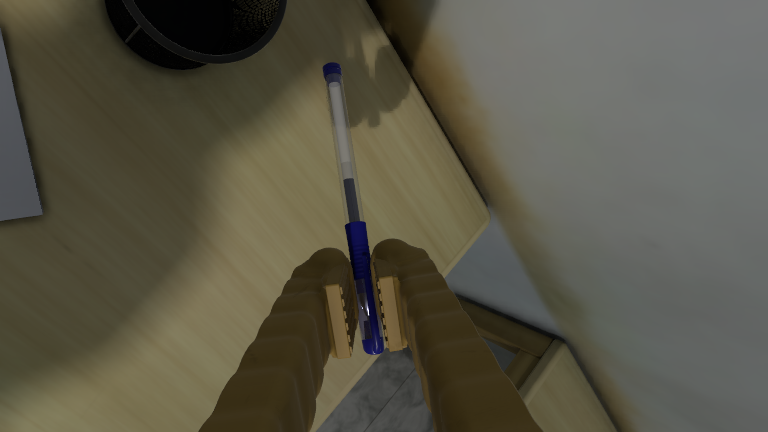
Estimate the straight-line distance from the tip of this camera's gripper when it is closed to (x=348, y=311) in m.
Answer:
0.024

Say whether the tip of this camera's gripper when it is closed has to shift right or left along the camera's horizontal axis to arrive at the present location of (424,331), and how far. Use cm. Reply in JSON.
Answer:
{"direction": "right", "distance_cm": 2.1}

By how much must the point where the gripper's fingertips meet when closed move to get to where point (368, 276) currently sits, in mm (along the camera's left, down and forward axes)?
(-2, -5, 1)

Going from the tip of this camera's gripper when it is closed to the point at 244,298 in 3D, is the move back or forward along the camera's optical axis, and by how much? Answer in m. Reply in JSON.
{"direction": "forward", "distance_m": 0.175}

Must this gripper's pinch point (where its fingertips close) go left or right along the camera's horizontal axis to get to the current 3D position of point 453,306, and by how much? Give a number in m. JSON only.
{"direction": "right", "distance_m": 0.032}

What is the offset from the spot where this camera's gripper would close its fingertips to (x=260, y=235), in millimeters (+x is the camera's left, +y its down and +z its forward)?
(93, -18, 174)

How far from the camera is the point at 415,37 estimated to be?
0.436m

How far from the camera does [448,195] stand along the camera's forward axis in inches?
20.17

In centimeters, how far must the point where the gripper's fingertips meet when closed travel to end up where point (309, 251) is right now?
20.9

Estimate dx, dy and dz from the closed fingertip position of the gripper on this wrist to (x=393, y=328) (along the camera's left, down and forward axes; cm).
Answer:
(-1.3, 1.1, -3.3)

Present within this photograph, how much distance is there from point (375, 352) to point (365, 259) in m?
0.043

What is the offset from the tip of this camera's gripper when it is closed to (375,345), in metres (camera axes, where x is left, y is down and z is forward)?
(-0.005, 0.025, -0.006)

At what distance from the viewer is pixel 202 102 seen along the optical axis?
364 millimetres

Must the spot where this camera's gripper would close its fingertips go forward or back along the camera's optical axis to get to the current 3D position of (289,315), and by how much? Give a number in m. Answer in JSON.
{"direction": "back", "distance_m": 0.059}

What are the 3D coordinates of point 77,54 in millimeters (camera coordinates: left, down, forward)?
(198, -104, 317)

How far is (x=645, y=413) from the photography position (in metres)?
0.697

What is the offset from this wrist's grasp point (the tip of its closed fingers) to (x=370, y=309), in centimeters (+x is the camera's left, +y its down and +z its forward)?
(-0.3, 0.9, -0.2)

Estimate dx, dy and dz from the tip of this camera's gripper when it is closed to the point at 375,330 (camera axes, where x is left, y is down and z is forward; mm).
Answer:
(-5, 19, -5)
